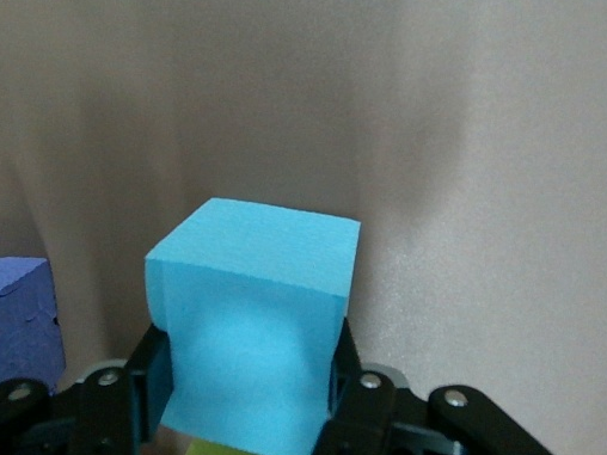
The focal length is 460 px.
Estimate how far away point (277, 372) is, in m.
0.132
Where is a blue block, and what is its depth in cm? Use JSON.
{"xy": [249, 282], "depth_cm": 12.6}
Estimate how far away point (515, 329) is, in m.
0.182
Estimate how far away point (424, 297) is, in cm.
18.4
